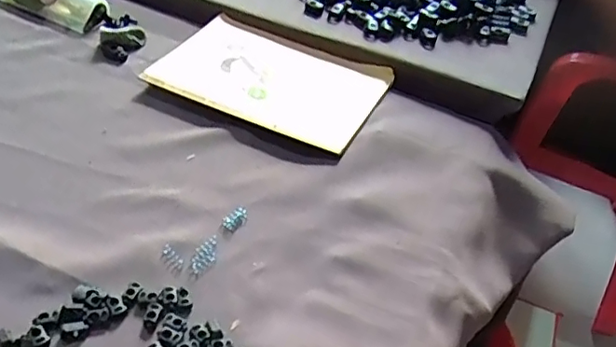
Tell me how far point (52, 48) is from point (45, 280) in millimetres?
296

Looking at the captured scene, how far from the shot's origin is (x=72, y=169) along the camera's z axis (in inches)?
18.11

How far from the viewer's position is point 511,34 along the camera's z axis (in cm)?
61.9

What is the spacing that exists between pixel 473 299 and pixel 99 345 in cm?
26.7

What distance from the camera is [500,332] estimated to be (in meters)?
0.73

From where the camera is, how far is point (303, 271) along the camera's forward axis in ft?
1.30

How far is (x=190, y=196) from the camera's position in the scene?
449 mm

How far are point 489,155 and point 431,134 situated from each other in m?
0.06

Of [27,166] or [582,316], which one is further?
[582,316]

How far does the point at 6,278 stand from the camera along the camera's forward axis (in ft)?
1.24

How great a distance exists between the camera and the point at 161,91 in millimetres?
534

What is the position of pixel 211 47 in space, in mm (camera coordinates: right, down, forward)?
(-102, -133, 590)

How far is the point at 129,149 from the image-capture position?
0.48m

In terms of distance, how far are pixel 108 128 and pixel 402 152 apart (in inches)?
10.25

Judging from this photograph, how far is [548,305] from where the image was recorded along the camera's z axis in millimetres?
1014

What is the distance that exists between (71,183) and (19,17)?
0.932ft

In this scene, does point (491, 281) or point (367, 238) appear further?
point (491, 281)

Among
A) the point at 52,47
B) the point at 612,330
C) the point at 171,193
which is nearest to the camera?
the point at 171,193

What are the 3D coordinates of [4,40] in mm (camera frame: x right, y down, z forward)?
(-308, -135, 576)

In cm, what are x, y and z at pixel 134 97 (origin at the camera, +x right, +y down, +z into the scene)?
(-16.3, -7.2, 53.3)

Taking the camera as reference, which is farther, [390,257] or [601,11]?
[601,11]

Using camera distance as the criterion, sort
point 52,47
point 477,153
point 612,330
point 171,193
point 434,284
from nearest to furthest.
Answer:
point 434,284 → point 171,193 → point 477,153 → point 52,47 → point 612,330

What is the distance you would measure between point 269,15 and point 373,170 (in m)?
0.27
